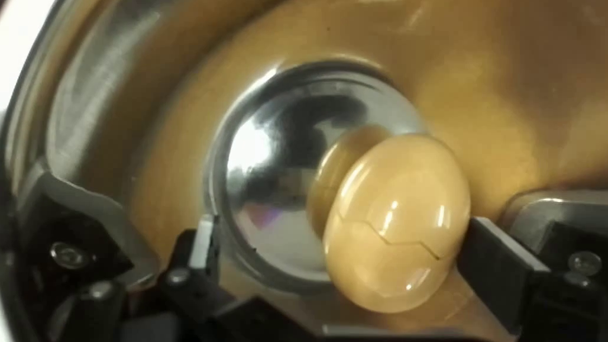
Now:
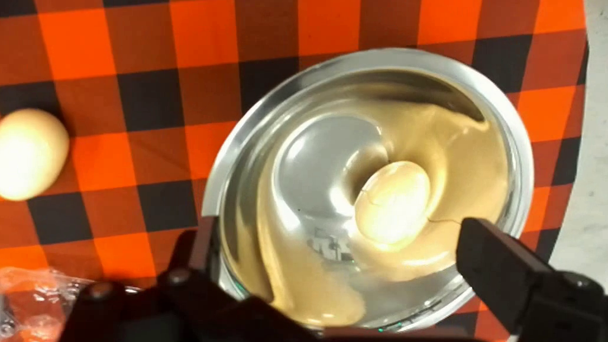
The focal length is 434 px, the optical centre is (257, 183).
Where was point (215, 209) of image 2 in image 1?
out of view
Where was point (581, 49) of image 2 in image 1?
out of view
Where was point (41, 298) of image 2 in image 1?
out of view
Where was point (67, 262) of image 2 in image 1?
out of view
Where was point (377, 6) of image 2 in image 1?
out of view
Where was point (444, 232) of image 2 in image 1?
hidden
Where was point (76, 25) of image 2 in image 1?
out of view
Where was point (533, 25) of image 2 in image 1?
out of view
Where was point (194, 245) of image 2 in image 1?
on the gripper
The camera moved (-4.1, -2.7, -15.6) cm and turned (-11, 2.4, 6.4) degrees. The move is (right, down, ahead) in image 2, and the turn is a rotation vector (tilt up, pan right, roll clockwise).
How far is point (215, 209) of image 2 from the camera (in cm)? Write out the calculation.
Same point in image 1: out of view, so can't triangulate
Estimated depth: about 24.9 cm
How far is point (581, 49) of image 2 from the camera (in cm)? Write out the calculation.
Same point in image 1: out of view, so can't triangulate
Estimated depth: about 29.6 cm
